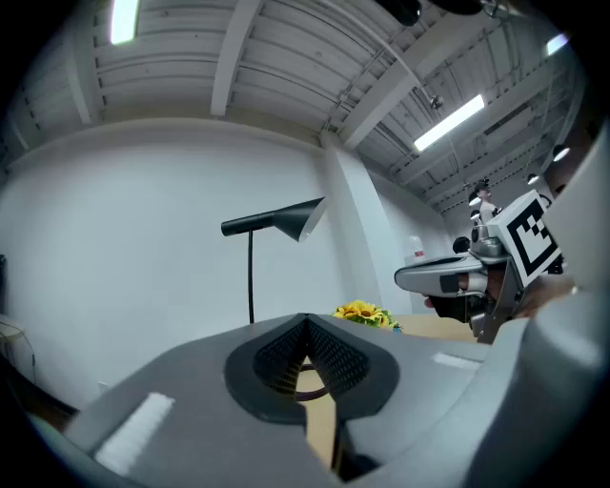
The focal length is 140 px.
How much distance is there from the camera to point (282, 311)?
2.983 feet

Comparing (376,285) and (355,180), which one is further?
(355,180)

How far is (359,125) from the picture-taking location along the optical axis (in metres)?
1.65

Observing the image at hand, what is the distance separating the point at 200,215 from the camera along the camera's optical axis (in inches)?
34.12

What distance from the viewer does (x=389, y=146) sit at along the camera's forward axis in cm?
256.5

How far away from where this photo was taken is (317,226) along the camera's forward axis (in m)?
1.36

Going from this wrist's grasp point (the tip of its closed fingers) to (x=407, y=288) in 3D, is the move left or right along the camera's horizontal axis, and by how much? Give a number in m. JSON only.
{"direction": "right", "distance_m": 0.114}

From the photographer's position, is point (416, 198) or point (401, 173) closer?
point (401, 173)

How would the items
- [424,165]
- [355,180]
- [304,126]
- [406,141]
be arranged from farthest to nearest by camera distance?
[424,165]
[406,141]
[304,126]
[355,180]

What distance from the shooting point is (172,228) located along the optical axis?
0.74 metres

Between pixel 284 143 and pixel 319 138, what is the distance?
0.73 meters

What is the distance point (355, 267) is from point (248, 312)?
1.00 meters

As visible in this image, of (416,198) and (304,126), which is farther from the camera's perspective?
(416,198)

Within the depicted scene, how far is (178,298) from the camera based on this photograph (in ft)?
2.10

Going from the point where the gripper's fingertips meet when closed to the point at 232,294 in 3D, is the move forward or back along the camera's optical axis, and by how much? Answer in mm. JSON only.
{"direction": "forward", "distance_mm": 688}

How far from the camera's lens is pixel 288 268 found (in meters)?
1.05

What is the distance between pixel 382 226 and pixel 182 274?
1.85 meters

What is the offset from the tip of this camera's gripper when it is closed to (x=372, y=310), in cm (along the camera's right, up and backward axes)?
(18.8, -14.7, -26.7)

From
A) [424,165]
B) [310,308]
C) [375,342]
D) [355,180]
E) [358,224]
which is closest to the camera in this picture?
[375,342]

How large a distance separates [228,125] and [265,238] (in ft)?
4.66

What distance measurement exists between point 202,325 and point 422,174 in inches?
216.38

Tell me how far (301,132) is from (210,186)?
1.59 meters

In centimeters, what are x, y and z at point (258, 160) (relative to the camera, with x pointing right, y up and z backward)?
(-47.7, 83.5, -132.0)

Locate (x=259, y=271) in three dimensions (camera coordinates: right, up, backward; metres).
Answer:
(-0.309, -0.198, -0.937)

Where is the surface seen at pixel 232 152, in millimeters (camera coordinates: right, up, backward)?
(-724, 890, -1195)

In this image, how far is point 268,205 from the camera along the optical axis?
117.5 cm

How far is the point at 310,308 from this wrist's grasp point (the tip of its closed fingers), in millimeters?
1005
